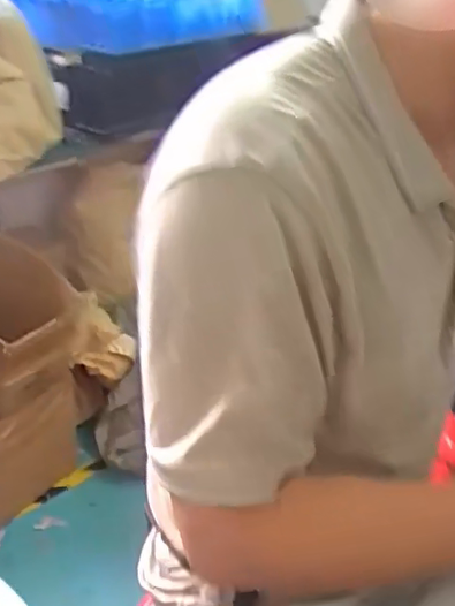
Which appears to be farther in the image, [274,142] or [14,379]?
[14,379]

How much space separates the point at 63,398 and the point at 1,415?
22.0cm

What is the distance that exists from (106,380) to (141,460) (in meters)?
0.23

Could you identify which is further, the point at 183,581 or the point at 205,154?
the point at 183,581

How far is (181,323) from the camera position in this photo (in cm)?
45.0

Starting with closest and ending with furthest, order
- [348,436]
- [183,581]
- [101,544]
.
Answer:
[348,436] → [183,581] → [101,544]

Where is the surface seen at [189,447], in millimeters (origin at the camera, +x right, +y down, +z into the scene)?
(-25, 93, 445)

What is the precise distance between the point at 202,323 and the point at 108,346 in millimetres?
1297

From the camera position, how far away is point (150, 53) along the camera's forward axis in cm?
168.0

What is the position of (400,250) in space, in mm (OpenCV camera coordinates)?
(119, -35, 498)

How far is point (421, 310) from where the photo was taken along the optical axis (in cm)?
54.0

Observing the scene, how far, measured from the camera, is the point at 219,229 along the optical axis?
42.9 cm

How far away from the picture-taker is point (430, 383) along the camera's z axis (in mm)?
578

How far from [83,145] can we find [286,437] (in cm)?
133.1

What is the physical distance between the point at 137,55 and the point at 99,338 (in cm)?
64.7

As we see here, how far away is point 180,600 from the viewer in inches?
24.13

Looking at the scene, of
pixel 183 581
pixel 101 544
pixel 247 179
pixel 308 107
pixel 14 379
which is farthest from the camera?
pixel 101 544

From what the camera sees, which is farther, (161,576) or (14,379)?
(14,379)

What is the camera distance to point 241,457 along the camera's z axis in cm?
43.5

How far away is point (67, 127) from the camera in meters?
1.65

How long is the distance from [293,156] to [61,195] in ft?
5.59

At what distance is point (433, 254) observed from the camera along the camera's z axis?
527 mm

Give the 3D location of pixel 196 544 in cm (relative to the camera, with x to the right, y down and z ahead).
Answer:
(-2.2, 17.4, 49.0)
